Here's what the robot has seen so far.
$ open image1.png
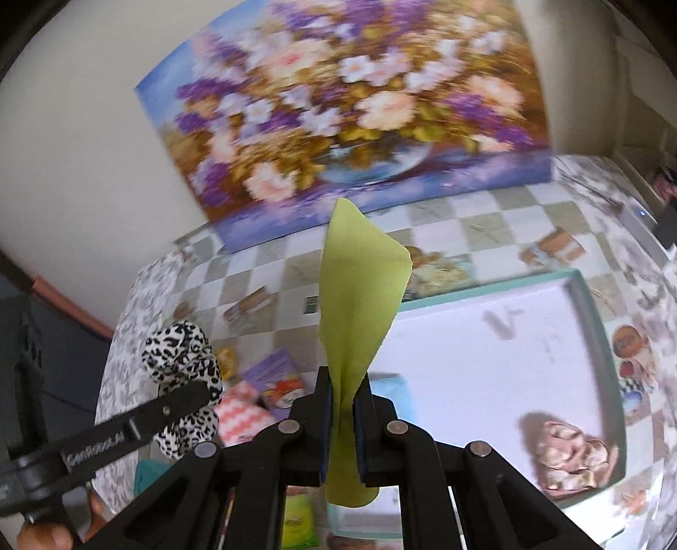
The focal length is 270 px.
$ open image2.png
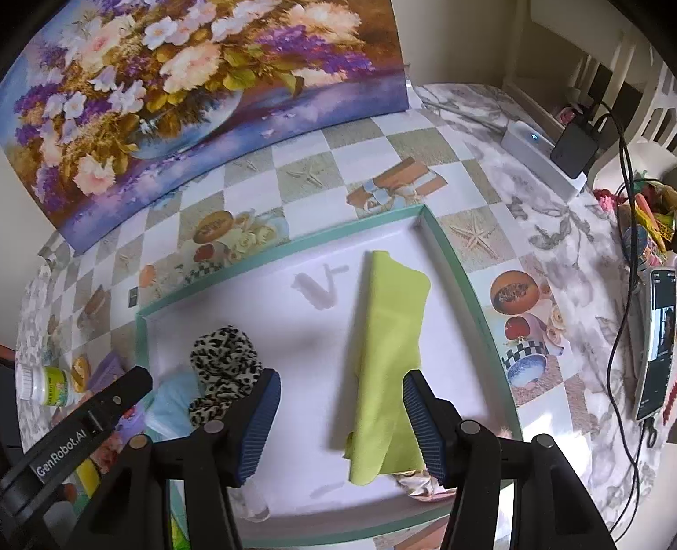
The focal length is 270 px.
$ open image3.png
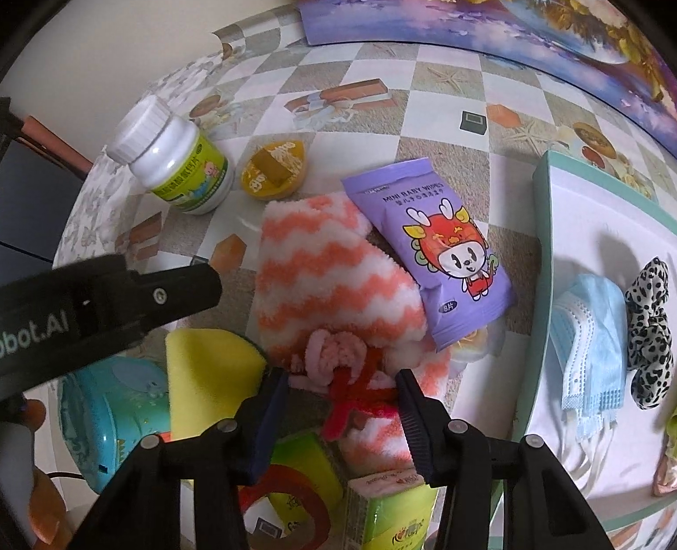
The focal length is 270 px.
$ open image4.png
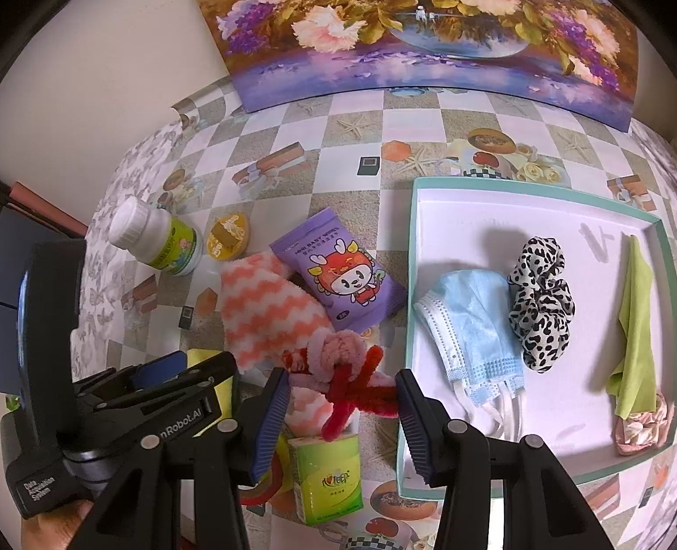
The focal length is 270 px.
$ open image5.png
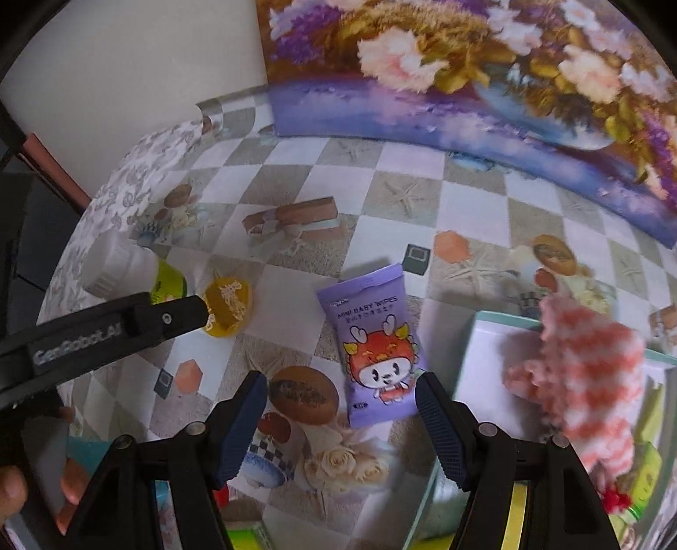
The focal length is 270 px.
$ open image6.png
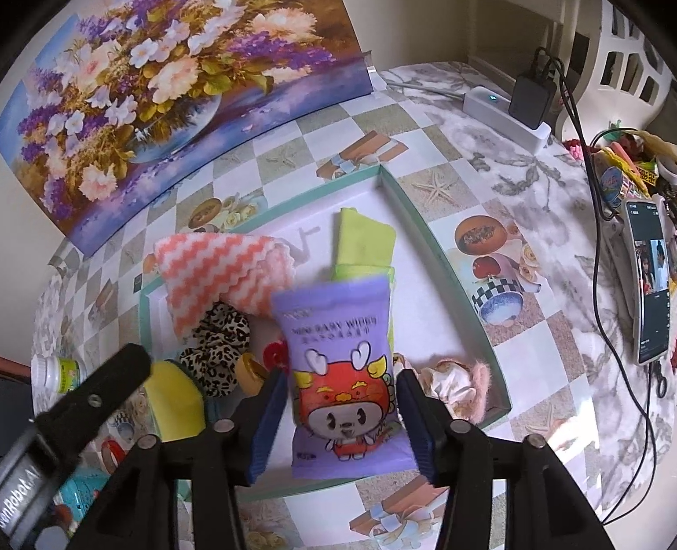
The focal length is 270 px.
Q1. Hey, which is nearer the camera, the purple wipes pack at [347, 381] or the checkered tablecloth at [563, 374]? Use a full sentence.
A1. Between the purple wipes pack at [347, 381] and the checkered tablecloth at [563, 374], the one closer to the camera is the purple wipes pack.

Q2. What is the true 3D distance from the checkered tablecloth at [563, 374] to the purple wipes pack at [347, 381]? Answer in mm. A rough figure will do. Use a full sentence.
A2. The estimated distance from the purple wipes pack at [347, 381] to the checkered tablecloth at [563, 374] is 196 mm.

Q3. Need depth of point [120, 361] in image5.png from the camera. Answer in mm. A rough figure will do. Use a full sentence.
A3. The z-distance from the camera to point [120, 361] in image5.png is 211 mm.

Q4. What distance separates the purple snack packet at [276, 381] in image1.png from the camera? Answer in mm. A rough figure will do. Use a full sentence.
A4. The camera's distance to the purple snack packet at [276, 381] in image1.png comes out to 280 mm.

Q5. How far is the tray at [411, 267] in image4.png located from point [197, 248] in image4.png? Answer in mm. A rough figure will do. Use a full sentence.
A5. Measured point to point, the tray at [411, 267] in image4.png and point [197, 248] in image4.png are 221 mm apart.

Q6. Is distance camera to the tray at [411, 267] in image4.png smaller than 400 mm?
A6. Yes.

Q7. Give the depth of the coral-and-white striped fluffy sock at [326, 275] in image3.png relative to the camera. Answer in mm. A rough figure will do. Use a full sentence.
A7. The camera sees the coral-and-white striped fluffy sock at [326, 275] in image3.png at a depth of 104 mm.

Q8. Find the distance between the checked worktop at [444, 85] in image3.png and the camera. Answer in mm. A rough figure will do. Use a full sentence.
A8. The picture puts the checked worktop at [444, 85] in image3.png at a depth of 185 mm.

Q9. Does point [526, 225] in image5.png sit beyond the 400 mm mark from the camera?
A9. No.

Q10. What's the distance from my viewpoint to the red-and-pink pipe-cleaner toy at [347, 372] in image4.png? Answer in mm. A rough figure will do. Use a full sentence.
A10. The z-distance from the camera to the red-and-pink pipe-cleaner toy at [347, 372] in image4.png is 108 mm.

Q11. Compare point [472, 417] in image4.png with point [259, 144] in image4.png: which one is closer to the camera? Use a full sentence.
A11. Between point [472, 417] in image4.png and point [259, 144] in image4.png, the lens is nearest to point [472, 417] in image4.png.

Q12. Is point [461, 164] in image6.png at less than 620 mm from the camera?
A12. Yes.

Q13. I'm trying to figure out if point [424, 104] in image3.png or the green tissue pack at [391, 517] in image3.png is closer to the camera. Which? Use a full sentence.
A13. Of point [424, 104] in image3.png and the green tissue pack at [391, 517] in image3.png, the lower depth value goes to the green tissue pack at [391, 517] in image3.png.

